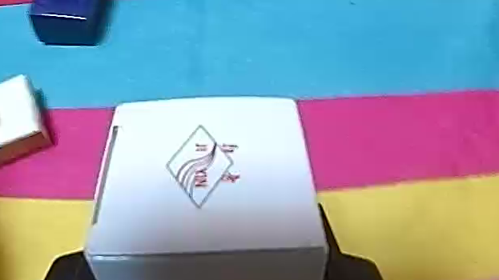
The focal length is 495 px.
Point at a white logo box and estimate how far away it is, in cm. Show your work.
Pixel: (209, 213)
Endpoints: (87, 231), (322, 221)
Span in the image = sqrt((322 - 87)**2 + (231 - 221)**2) = 235 px
Physical span ~ 3.9 cm
Depth = focal length * physical span / span in the image = 495 * 3.9 / 235 = 8.2 cm
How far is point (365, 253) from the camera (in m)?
0.174
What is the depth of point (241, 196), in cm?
8.3
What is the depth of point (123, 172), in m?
0.088
